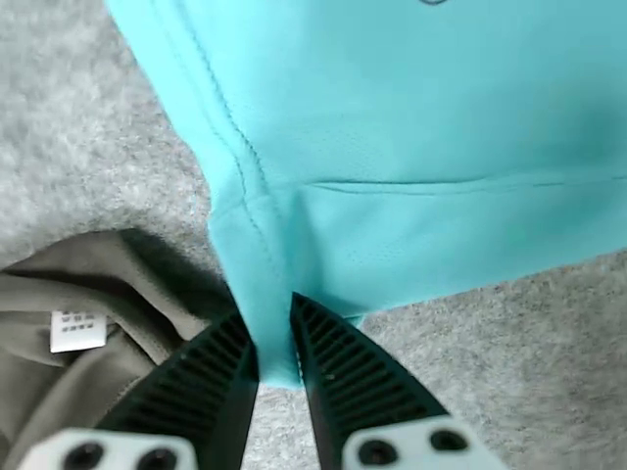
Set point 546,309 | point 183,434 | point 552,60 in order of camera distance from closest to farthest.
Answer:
point 183,434
point 552,60
point 546,309

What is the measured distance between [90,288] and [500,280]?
0.428ft

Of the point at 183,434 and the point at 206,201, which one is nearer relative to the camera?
the point at 183,434

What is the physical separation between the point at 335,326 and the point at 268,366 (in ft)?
0.074

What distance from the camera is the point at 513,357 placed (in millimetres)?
179

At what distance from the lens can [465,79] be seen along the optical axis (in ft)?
0.416

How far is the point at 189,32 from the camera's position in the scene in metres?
0.119

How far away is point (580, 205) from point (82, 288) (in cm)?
15.4

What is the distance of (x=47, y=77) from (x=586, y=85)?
154 mm

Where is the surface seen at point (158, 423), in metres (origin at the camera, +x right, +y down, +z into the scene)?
(-0.026, 0.035, 0.081)

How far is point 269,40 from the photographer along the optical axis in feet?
0.394

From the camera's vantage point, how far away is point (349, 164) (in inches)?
5.31

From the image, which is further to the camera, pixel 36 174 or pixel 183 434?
pixel 36 174

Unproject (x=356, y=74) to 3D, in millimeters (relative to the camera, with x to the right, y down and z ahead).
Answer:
(15, -44, 125)

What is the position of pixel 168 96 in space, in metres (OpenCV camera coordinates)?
(-0.038, -0.038, 0.127)

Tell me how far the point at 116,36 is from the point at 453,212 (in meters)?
0.112

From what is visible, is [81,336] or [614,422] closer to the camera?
[81,336]

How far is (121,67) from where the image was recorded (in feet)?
0.424

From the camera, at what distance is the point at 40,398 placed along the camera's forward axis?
145 millimetres

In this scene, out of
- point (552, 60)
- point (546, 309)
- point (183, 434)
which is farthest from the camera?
point (546, 309)

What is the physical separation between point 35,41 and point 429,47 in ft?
0.362

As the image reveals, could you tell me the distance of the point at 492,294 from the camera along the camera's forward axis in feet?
0.540

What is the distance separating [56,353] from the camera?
137mm
